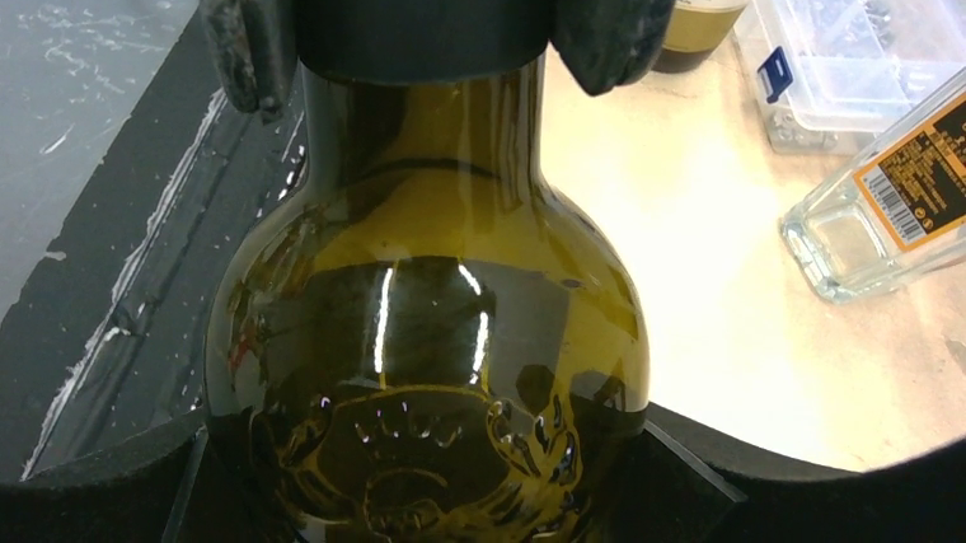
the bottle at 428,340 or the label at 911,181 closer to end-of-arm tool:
The bottle
